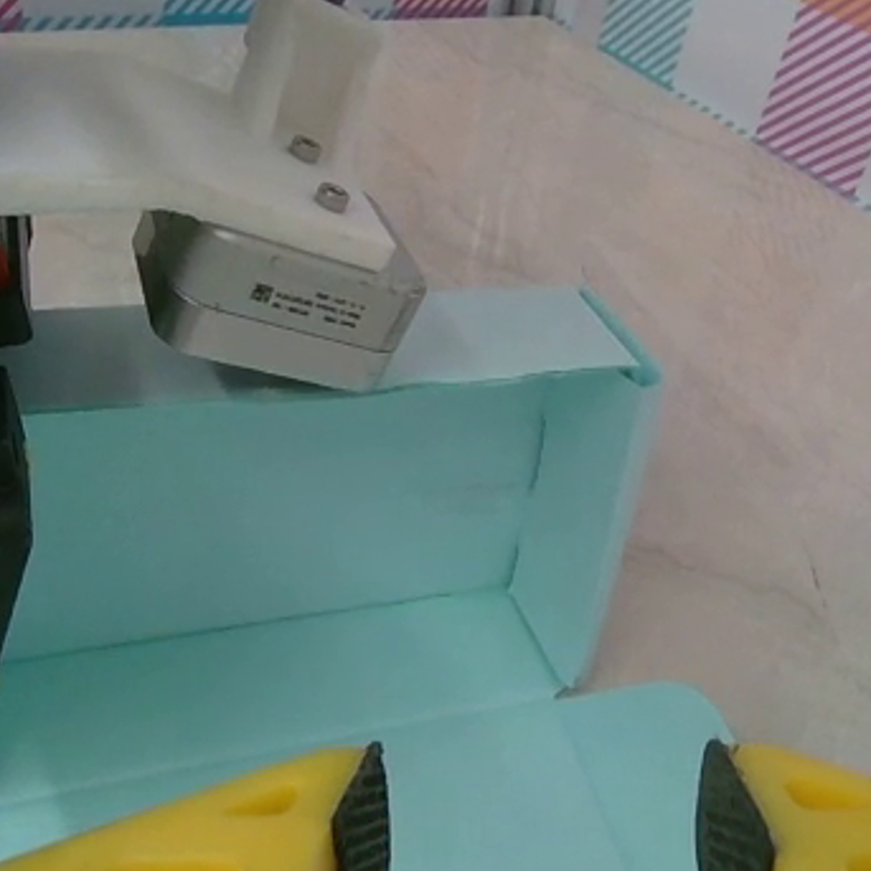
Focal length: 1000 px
Q: Measuring x from the photo's centre, increasing to the right, is the paper box located at 288,509's horizontal error negative or positive?
A: Negative
Q: For the paper box located at 288,509 to come early in a sideways sweep across the picture, which side should the sweep start on, right or left?
A: Left
Q: For someone standing behind the camera and looking the same way, is the grey labelled module located at 278,293 to their right or left?
A: Left
